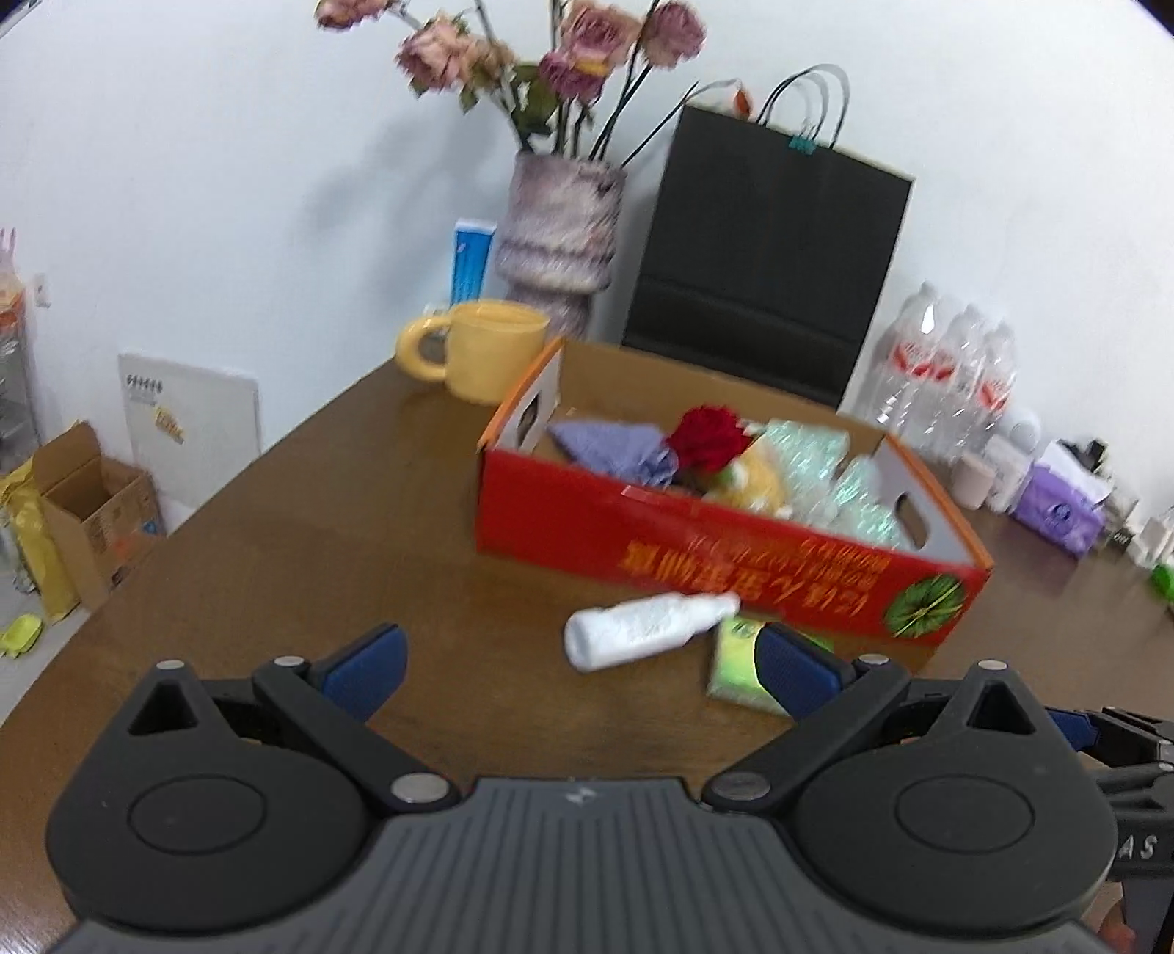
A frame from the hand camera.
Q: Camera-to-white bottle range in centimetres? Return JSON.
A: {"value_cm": 25.7}
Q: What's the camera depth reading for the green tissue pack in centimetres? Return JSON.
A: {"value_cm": 25.4}
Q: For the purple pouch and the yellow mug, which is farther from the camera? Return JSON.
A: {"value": "yellow mug"}
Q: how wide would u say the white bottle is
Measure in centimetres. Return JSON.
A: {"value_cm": 2.9}
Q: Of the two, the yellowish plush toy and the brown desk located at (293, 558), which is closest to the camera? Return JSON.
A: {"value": "brown desk"}
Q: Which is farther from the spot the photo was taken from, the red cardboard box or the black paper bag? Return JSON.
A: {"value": "black paper bag"}
